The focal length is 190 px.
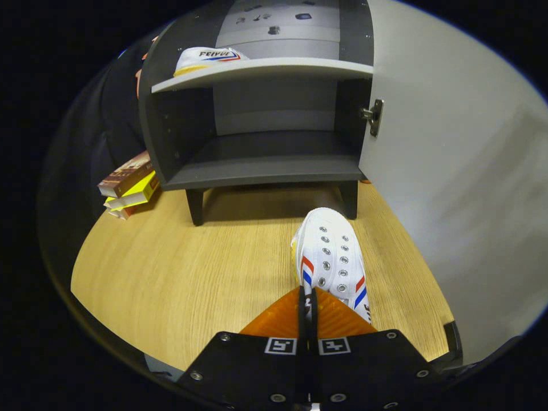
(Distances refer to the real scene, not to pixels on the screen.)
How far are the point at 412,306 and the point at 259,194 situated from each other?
374 mm

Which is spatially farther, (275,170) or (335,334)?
(275,170)

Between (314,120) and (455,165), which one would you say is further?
(314,120)

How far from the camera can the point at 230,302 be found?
209 mm

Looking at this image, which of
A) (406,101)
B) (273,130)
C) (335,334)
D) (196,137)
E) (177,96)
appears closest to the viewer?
(335,334)

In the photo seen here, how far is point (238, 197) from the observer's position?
405 mm

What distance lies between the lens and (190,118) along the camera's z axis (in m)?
0.307

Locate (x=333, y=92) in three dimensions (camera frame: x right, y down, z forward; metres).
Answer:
(0.128, -0.327, 0.368)

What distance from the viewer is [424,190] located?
0.427 feet

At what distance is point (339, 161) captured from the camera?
0.286 m

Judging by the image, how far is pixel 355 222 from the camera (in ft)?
1.039

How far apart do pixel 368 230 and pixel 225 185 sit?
9.95 inches

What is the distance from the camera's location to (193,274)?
0.248m

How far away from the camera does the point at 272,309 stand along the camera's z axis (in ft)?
0.337

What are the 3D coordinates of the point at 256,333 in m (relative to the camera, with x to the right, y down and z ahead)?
(-0.013, 0.076, 0.077)

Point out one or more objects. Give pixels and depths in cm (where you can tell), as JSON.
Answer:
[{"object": "tabletop", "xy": [178, 274], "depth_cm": 24.8}, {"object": "cabinet door", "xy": [470, 188]}, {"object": "white sneaker", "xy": [333, 256]}, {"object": "shoe cabinet", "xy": [259, 165], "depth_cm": 28.1}, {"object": "metal hinge", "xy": [374, 117], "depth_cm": 19.2}]

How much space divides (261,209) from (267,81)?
34.7 cm

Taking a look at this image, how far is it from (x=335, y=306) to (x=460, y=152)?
158 mm
